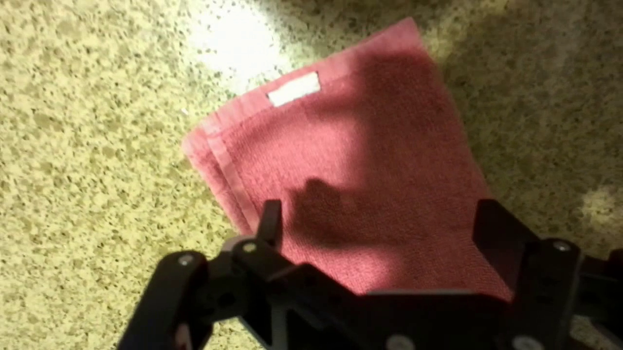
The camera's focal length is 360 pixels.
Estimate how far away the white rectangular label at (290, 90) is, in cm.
20.4
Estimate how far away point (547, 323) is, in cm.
7.5
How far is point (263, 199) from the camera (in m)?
0.222
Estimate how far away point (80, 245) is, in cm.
24.3
